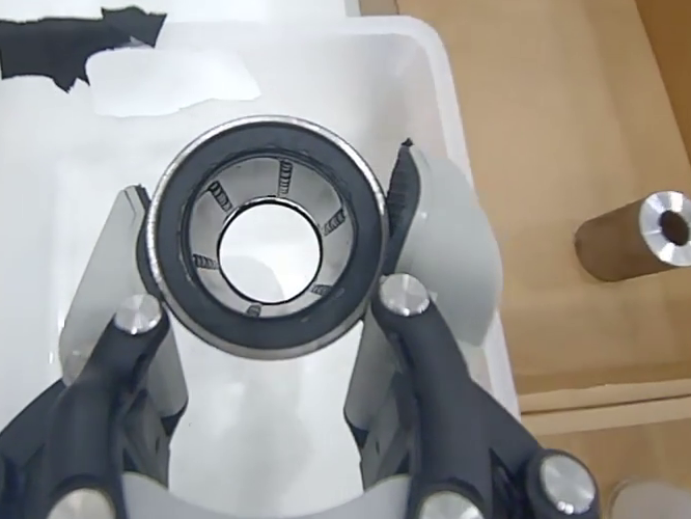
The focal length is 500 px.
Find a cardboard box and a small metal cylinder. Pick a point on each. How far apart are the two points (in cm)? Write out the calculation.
Cardboard box: pixel (643, 19), depth: about 32.6 cm
Small metal cylinder: pixel (658, 231), depth: about 22.7 cm
Gap in the image plane: about 15.2 cm
Depth gap = 32.6 - 22.7 = 9.9 cm
Distance = sqrt(gap in the image plane^2 + depth gap^2) = sqrt(15.2^2 + 9.9^2) = 18.1 cm
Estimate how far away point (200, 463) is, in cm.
23.2
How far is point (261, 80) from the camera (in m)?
0.225
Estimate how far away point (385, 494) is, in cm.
6.2
